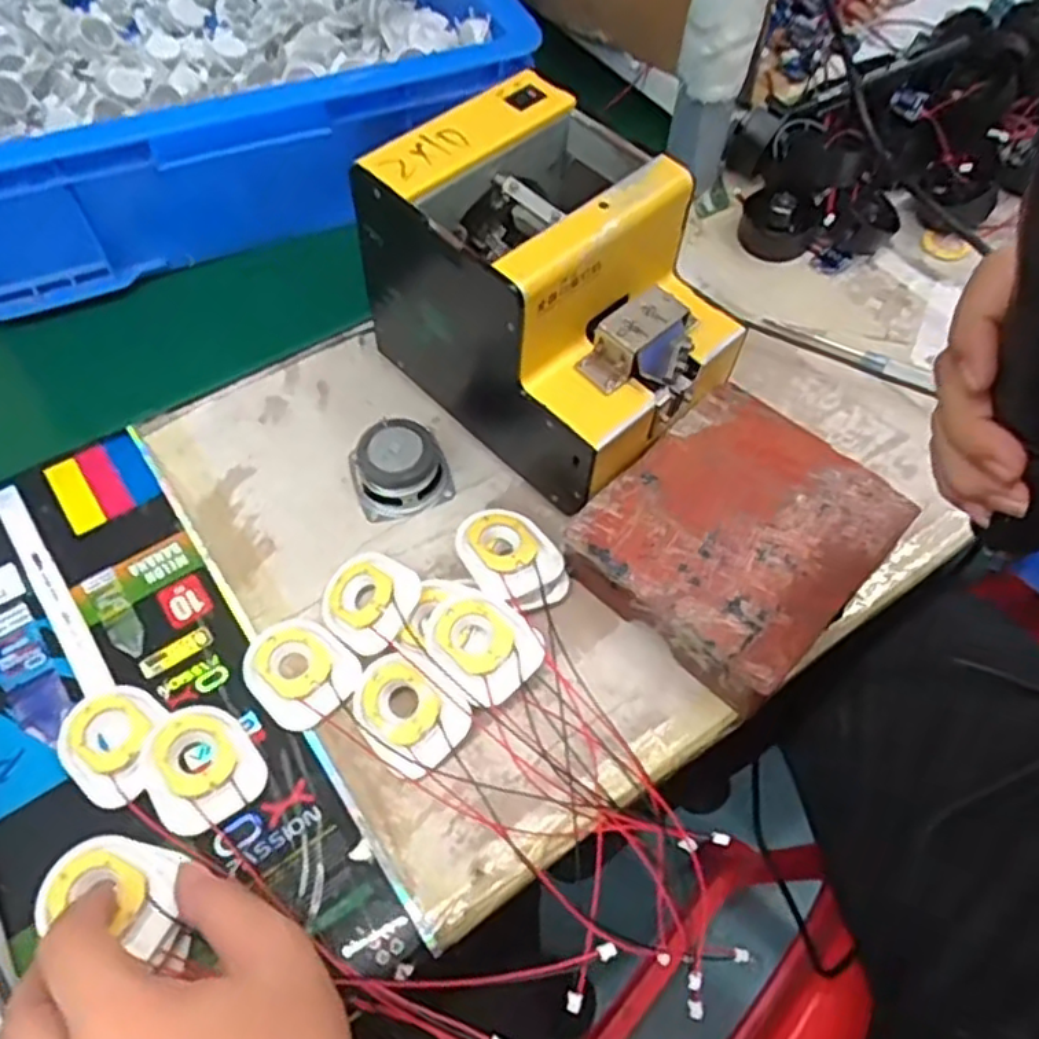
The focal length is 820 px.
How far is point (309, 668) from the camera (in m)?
0.417
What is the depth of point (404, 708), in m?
0.393
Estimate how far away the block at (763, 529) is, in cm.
44.3
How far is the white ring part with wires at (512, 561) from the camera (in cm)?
44.6
